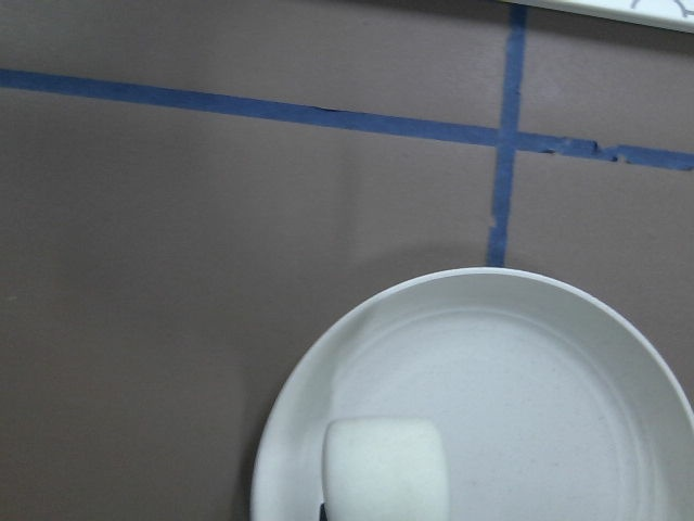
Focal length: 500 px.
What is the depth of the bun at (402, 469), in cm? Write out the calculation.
Actual size ≈ 3.5 cm
Edges: (322, 469), (447, 469)
Size in pixels = 447 - 322 = 125 px
Depth = focal length * actual size / size in pixels = 500 * 3.5 / 125 = 14.0 cm
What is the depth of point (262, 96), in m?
0.26
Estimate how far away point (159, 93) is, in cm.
25.2
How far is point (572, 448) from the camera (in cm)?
23.6
